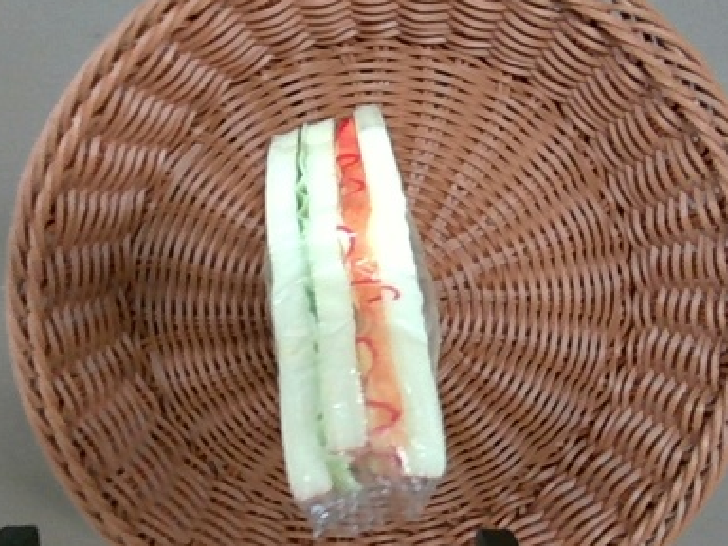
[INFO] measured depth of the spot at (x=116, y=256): 0.310 m
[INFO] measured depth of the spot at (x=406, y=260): 0.244 m
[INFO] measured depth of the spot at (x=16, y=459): 0.341 m
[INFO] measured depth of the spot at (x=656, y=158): 0.293 m
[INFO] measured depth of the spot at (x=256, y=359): 0.322 m
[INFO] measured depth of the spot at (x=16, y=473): 0.342 m
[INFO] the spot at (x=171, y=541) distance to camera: 0.304 m
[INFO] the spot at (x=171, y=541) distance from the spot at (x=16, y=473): 0.097 m
